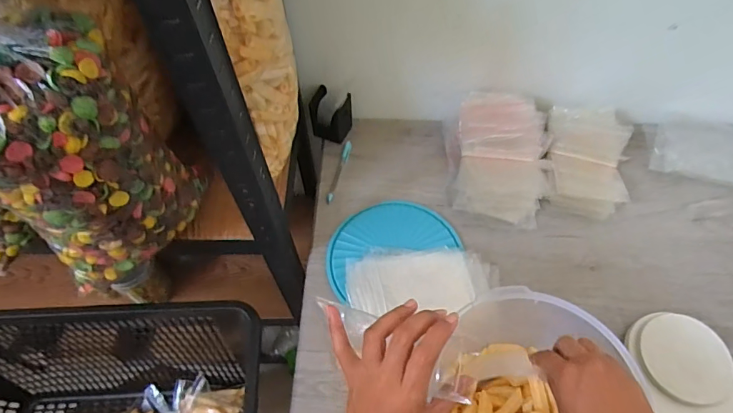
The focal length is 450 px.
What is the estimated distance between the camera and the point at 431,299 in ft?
2.111

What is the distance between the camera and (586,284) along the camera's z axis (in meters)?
0.678

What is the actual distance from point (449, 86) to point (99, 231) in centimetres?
58.9

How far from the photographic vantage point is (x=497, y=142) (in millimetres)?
707

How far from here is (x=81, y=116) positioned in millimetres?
404

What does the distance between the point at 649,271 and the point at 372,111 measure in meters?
0.527

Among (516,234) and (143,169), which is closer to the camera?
(143,169)

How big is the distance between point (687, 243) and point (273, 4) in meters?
0.713

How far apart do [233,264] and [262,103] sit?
19.79 inches

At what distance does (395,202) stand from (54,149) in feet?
1.593

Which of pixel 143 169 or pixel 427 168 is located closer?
pixel 143 169

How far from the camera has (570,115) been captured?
0.745m

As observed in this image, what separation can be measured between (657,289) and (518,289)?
0.332 meters

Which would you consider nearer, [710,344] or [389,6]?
[710,344]

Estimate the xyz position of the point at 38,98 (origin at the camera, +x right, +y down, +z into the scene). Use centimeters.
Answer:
(-28.1, -9.2, 38.2)

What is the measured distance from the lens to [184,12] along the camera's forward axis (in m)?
0.320

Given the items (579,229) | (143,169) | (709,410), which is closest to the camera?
(143,169)

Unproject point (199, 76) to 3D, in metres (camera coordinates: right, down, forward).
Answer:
(-0.137, -0.107, 0.366)

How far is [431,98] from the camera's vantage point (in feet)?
2.673

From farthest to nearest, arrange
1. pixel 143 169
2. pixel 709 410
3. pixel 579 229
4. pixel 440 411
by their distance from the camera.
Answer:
pixel 579 229, pixel 709 410, pixel 143 169, pixel 440 411

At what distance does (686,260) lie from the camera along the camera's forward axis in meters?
0.699

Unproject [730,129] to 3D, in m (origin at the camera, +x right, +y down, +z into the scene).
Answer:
(0.644, -0.136, 0.789)

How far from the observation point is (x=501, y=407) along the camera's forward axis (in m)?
0.544
